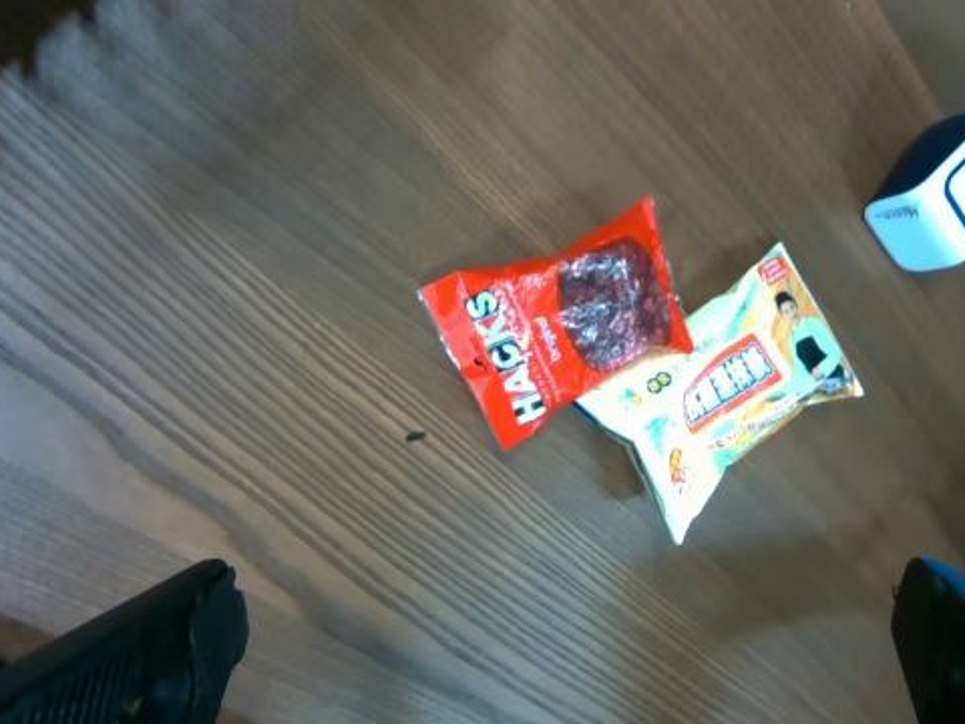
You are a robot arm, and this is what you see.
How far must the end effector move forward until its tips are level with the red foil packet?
308 millimeters

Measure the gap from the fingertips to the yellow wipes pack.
385 millimeters

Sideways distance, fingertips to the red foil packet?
Left: 13 millimeters

